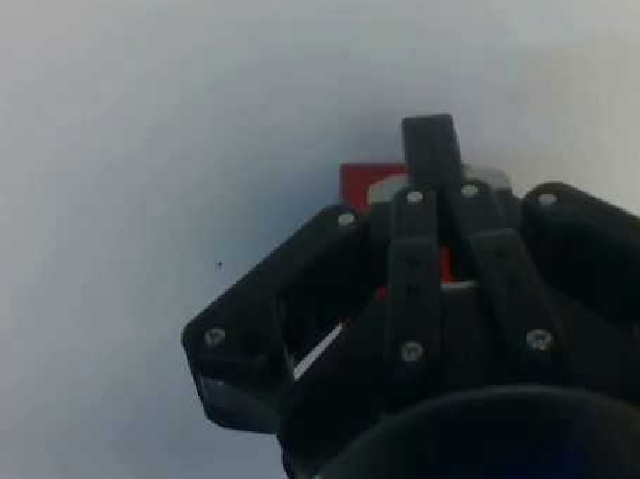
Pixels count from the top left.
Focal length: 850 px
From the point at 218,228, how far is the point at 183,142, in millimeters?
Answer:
38
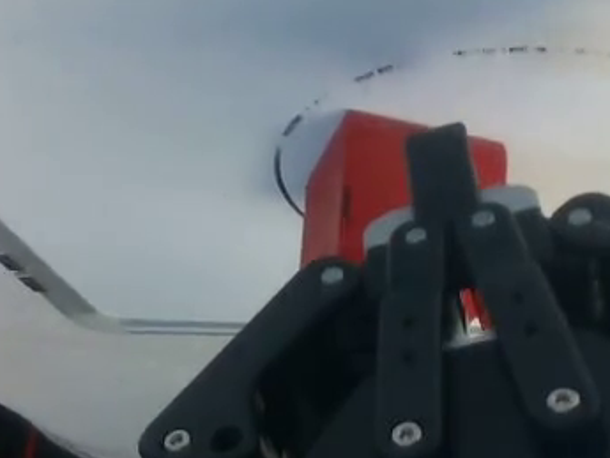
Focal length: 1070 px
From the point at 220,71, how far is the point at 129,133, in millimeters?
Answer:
52
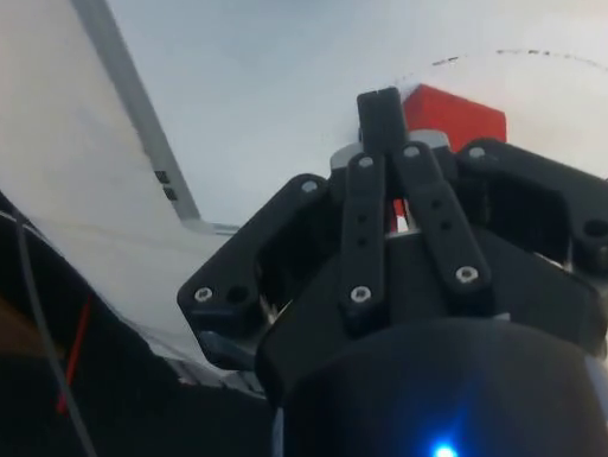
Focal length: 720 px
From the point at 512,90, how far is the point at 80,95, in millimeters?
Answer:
244
